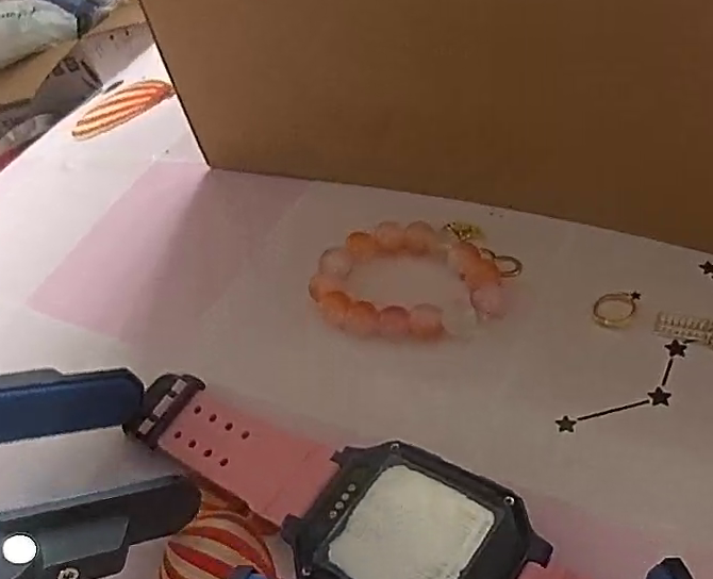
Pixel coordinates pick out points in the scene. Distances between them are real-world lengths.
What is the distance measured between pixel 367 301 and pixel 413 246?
0.094ft

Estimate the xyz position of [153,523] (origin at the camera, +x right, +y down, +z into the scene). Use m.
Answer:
(-0.054, 0.057, 0.155)

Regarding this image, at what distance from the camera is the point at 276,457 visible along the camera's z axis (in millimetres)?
173

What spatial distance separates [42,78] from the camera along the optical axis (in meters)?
0.920

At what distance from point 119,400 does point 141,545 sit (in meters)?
0.045

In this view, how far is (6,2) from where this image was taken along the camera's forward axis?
938mm

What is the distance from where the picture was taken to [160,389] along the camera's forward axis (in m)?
0.203

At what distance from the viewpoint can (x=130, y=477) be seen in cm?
19.3

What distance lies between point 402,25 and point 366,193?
0.080m

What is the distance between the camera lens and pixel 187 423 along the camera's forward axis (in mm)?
191

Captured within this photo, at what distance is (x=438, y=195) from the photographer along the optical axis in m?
0.253

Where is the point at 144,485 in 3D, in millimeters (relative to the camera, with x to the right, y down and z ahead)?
(-54, 46, 152)

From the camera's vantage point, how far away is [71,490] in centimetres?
19.5

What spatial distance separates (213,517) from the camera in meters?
0.173

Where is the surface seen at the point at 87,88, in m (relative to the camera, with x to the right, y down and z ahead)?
(-0.470, -0.361, 1.037)

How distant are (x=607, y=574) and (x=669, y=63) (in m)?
0.141
